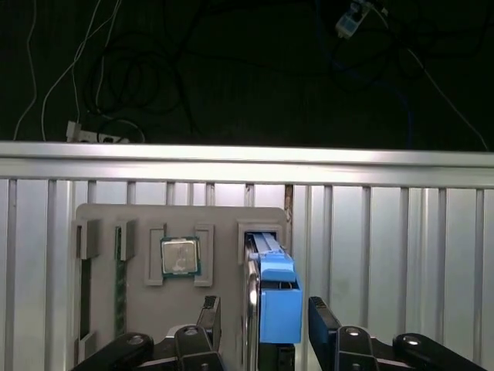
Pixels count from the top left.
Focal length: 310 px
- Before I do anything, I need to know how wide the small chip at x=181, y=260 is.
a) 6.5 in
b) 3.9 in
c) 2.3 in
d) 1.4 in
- d
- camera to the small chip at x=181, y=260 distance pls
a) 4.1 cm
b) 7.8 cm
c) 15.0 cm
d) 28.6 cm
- d
